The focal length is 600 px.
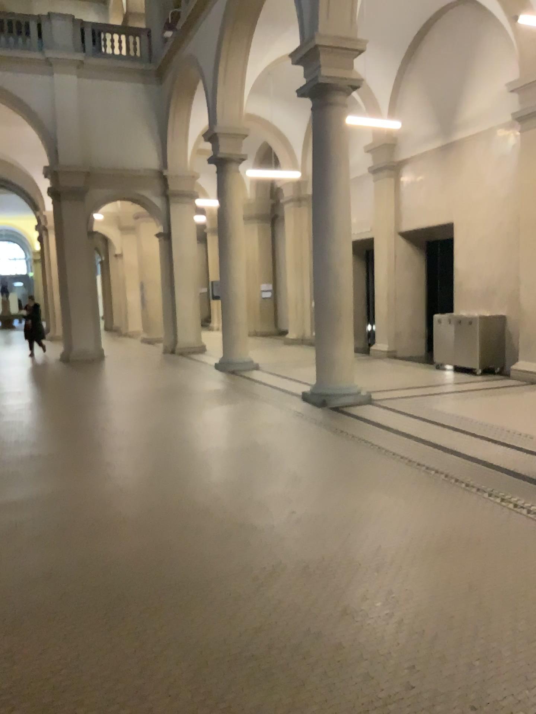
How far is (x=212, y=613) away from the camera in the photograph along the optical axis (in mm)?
2949

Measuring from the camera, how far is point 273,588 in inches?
125

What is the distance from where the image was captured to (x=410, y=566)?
3395 millimetres

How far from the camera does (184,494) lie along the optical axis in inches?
185

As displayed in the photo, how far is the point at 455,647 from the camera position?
2631 millimetres

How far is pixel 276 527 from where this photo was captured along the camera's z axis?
4.00 meters

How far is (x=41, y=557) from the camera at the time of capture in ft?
11.9

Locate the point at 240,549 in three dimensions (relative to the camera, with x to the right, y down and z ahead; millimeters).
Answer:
(-164, 1228, 3668)

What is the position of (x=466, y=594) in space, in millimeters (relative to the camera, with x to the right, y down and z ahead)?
(1023, 1258, 3074)

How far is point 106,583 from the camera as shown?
3.30 m

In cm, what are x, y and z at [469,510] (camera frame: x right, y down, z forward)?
(142, 113, 420)

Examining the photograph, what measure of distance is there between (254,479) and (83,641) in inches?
92.8

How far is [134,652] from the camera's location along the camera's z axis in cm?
266

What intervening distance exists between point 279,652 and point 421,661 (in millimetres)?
608
